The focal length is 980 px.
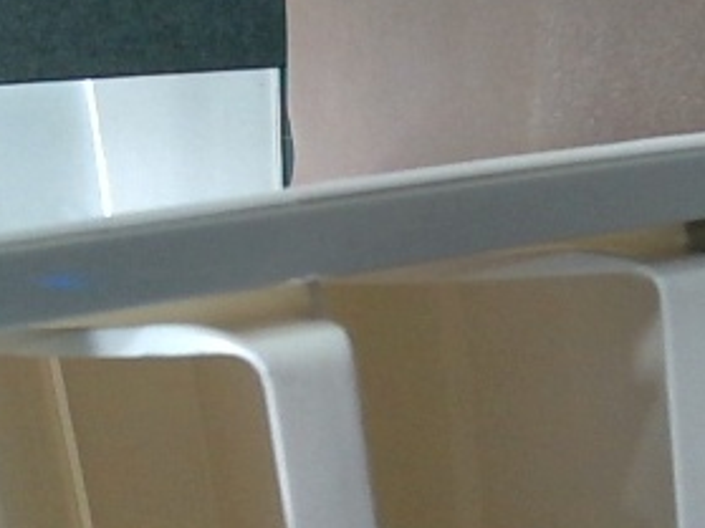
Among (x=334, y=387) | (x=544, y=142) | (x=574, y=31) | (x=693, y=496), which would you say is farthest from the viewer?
(x=544, y=142)

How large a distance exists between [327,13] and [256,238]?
373 millimetres

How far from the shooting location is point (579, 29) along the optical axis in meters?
0.247

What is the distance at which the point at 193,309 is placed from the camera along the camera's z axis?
0.440 ft

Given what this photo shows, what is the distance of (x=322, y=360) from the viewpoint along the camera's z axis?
0.425 ft

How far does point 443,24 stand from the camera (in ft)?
1.114

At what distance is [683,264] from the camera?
0.525 ft

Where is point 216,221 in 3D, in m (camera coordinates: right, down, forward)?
(-0.018, -0.005, 0.132)

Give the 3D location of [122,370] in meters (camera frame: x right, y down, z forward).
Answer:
(-0.046, 0.021, 0.197)

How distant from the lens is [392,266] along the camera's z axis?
0.140 meters

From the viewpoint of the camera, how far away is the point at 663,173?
152 millimetres

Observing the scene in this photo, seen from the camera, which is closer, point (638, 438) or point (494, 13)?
point (638, 438)

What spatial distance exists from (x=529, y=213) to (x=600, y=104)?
0.104 m

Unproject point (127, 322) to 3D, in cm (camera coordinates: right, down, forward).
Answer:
(-3.0, 0.8, 13.2)

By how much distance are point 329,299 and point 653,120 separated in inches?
4.37

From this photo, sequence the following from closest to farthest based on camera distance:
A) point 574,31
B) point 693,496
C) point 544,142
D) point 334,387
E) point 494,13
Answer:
point 334,387 → point 693,496 → point 574,31 → point 544,142 → point 494,13

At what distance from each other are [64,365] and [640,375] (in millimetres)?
111

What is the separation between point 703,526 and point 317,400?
7.9cm

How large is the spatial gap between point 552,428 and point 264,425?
6.4 centimetres

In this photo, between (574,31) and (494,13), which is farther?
(494,13)

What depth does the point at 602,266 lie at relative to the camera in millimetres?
159

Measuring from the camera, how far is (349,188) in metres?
0.138

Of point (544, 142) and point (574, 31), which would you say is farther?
point (544, 142)
